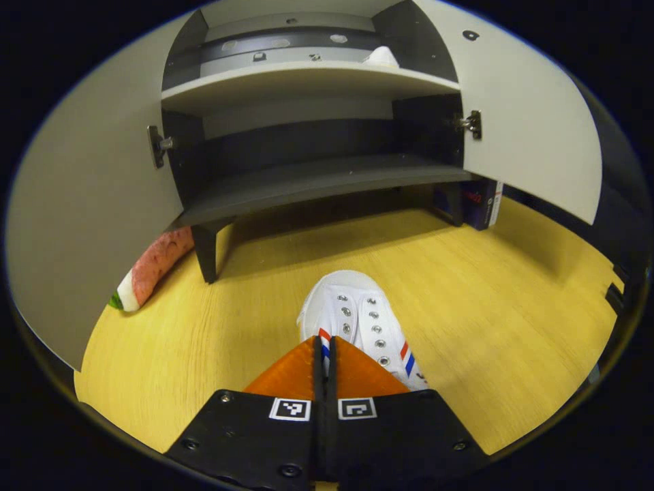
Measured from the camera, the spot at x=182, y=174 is 243 millimeters away.
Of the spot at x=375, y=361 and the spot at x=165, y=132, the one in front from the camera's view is the spot at x=375, y=361.
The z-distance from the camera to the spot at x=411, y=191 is 539 millimeters.
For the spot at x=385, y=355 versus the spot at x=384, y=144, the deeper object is the spot at x=384, y=144.
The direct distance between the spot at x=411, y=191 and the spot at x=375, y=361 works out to 534 millimeters.
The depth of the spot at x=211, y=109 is 295 millimeters.
